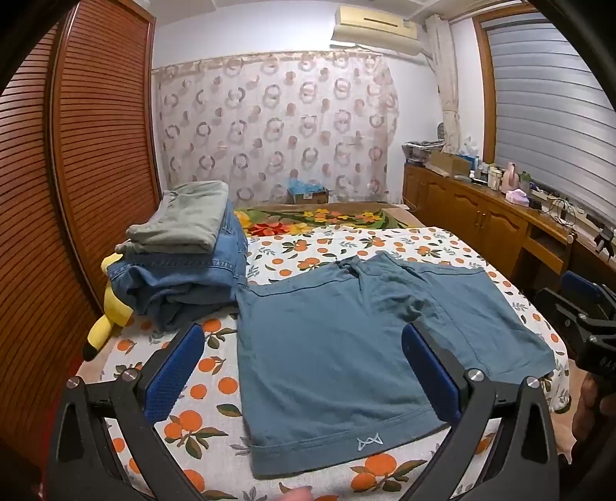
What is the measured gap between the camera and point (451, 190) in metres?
1.538

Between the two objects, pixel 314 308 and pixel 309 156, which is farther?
pixel 309 156

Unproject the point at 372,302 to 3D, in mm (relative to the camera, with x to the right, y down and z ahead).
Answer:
(98, 59, 322)

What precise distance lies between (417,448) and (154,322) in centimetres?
34.8

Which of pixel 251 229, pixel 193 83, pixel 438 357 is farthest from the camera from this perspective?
pixel 193 83

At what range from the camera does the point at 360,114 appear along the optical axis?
1.887m

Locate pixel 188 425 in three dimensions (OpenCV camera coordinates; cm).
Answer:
(-11.1, 16.1, 17.2)

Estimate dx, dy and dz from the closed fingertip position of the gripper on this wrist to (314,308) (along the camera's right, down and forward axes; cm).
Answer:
(1.6, 3.2, 19.0)

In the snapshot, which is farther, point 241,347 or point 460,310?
point 460,310

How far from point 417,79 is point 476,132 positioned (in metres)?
0.839

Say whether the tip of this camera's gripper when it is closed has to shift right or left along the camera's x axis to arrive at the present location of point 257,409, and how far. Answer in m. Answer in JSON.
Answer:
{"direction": "left", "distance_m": 0.042}

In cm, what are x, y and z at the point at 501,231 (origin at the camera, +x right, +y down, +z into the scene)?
(123.2, -17.3, 108.5)

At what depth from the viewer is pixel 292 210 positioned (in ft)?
4.874

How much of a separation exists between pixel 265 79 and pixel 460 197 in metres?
1.910

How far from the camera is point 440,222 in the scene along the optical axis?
174.4cm

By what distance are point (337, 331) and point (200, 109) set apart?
2277mm

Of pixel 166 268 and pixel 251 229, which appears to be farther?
pixel 251 229

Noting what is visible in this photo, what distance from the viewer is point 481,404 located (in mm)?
45

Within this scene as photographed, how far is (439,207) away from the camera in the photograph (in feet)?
5.686

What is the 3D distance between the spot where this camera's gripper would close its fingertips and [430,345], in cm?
7.1

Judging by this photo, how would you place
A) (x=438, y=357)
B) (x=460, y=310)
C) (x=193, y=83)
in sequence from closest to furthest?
(x=438, y=357), (x=460, y=310), (x=193, y=83)

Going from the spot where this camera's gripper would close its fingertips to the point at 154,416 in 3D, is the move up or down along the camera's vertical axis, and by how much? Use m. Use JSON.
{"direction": "down", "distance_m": 0.017}

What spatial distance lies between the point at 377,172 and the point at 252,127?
1.262m

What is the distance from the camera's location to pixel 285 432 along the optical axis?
0.164 meters

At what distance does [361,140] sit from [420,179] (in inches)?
26.37

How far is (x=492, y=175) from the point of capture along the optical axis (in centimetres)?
131.0

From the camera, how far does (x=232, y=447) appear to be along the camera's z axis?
0.158m
